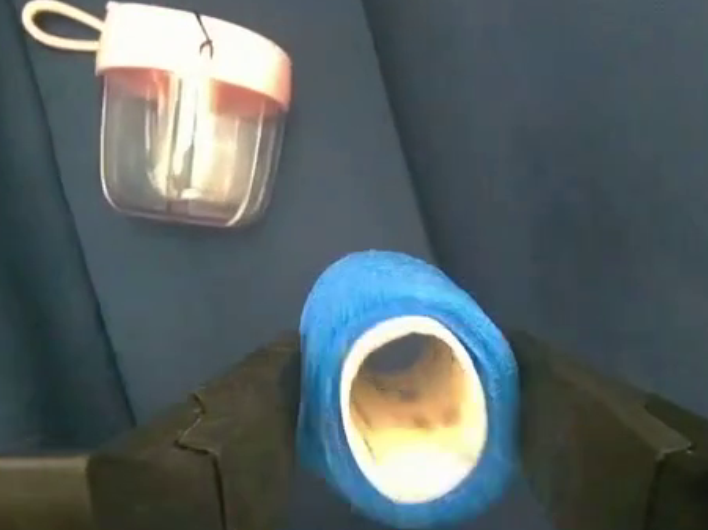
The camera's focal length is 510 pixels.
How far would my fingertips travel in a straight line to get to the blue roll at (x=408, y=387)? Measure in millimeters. 10 millimeters
